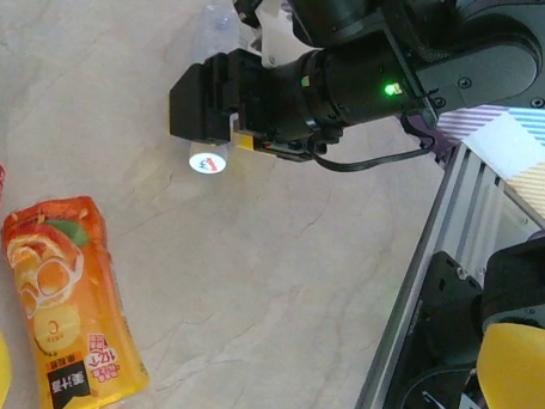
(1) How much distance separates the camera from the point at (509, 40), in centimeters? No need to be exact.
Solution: 22 cm
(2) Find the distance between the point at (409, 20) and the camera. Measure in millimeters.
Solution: 240 mm
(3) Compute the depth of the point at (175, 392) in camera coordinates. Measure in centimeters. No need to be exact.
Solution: 33 cm
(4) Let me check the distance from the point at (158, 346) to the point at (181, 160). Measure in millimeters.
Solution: 160 mm
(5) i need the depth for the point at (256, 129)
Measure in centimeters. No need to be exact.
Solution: 33 cm
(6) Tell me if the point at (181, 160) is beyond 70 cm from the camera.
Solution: No
